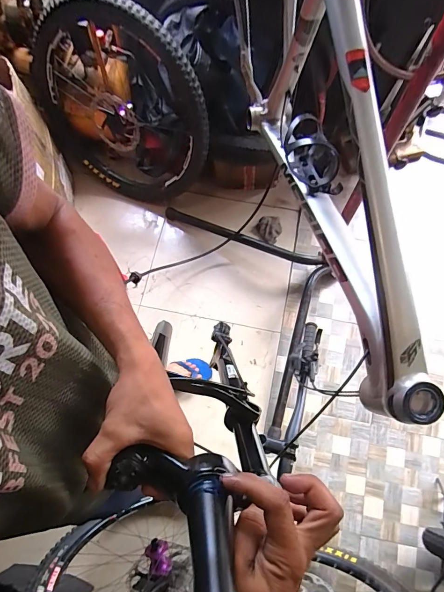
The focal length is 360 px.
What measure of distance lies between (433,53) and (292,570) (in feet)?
2.82

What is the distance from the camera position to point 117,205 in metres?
1.75

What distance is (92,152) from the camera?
175.3 cm

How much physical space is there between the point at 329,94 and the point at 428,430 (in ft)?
4.52

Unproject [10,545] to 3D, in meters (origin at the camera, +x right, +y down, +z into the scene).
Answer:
(-0.723, 0.857, 1.084)

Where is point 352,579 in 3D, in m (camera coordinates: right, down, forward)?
(0.452, 0.994, 1.117)

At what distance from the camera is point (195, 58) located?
1.34 metres

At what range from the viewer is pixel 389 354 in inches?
17.54

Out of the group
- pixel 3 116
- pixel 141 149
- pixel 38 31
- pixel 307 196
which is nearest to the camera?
pixel 3 116

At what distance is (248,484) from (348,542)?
50.34 inches

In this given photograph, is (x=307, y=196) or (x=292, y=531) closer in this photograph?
(x=292, y=531)

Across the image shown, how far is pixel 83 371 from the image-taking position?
0.35 metres

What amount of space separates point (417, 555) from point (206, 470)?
4.527 feet

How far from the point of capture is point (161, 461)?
30.4cm

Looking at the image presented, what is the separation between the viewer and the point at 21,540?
109.2cm

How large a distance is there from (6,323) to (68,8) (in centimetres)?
140.1

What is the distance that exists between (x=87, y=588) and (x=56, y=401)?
46.83 inches

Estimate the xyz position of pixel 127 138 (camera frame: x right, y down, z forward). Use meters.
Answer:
(-0.362, -0.562, 1.486)

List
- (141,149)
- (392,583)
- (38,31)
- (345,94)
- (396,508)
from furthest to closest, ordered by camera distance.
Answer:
1. (141,149)
2. (38,31)
3. (396,508)
4. (392,583)
5. (345,94)

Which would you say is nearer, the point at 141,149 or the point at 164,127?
the point at 164,127

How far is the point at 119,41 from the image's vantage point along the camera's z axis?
4.862 feet

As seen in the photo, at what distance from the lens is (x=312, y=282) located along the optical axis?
58.36 inches

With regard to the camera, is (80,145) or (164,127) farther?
(80,145)
